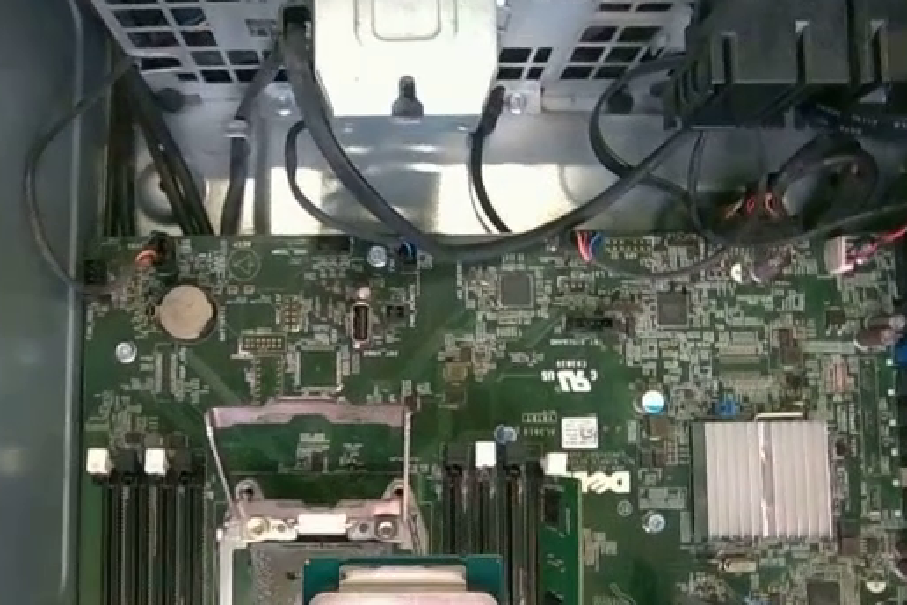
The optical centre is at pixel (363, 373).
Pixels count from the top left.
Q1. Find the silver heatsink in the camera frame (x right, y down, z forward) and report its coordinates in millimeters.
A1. [141, 38, 243]

